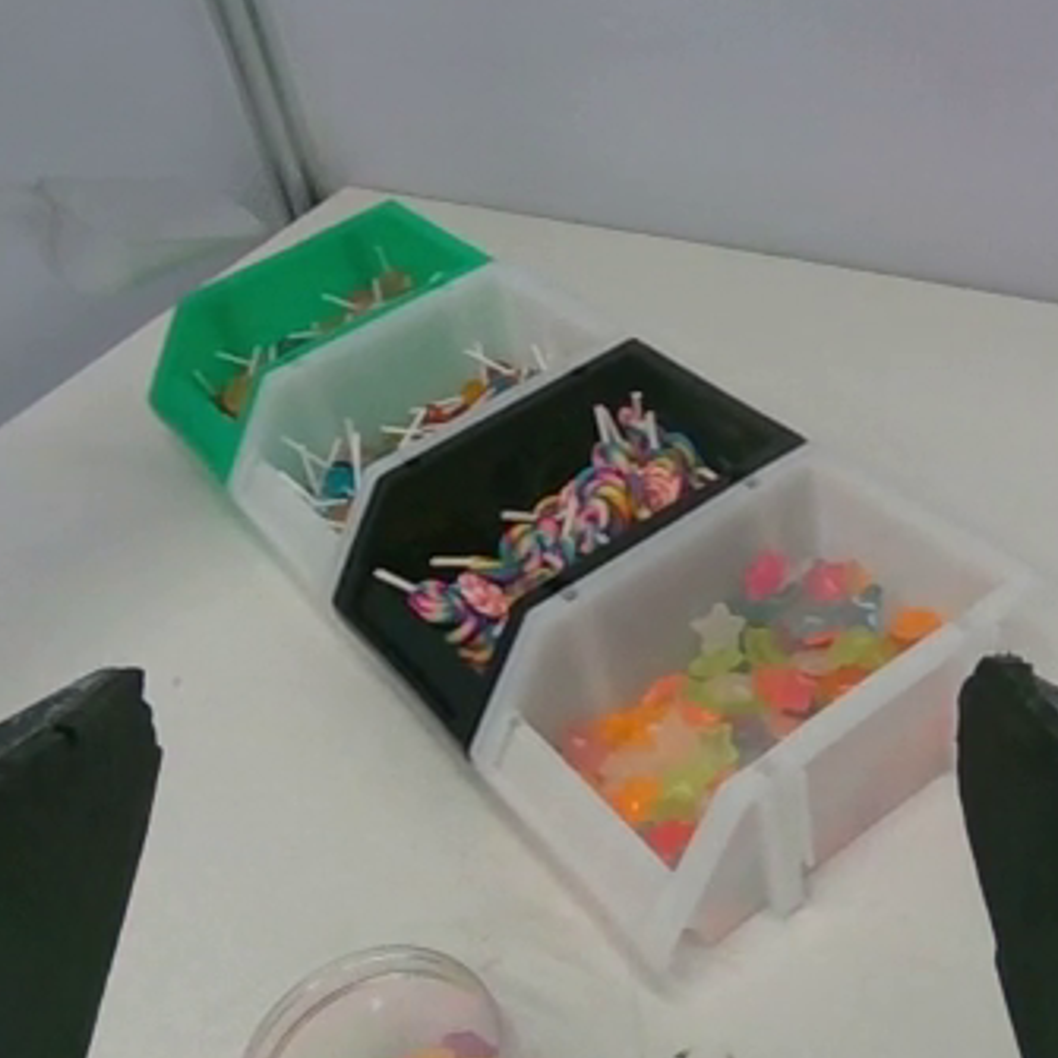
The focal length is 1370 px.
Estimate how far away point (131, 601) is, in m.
0.69
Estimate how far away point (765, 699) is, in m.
0.53
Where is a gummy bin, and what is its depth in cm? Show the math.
Position in the image: (604, 642)
Opposite edges: (554, 864), (929, 515)
Size in the image = √((929 - 554)² + (864 - 515)²) = 512 px
Physical size ≈ 18.9 cm
Depth = focal length · physical size / size in the image = 1370 · 18.9 / 512 = 50.6 cm
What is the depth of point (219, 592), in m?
0.68
